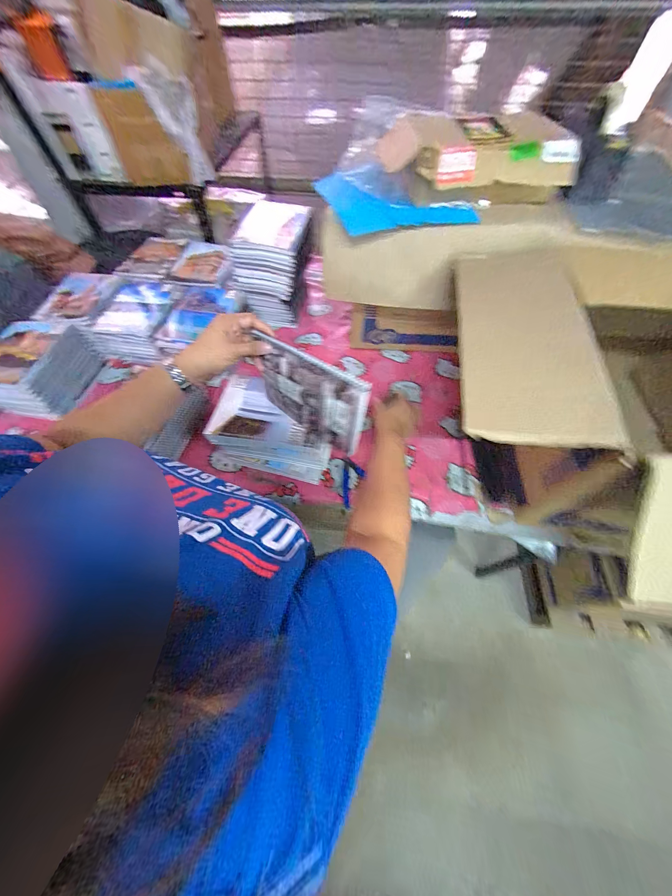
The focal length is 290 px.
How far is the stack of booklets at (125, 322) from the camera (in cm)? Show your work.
Opposite edges: (132, 279), (132, 363)
True span ≈ 23.0 cm
Span in pixels = 363 − 279 = 84 px
Depth = focal length × true span / span in pixels = 290 × 23.0 / 84 = 79.4 cm
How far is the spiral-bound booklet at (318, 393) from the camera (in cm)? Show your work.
Opposite edges: (251, 334), (370, 392)
True span ≈ 20.9 cm
Span in pixels = √((370 − 251)² + (392 − 334)²) = 132 px
Depth = focal length × true span / span in pixels = 290 × 20.9 / 132 = 45.9 cm
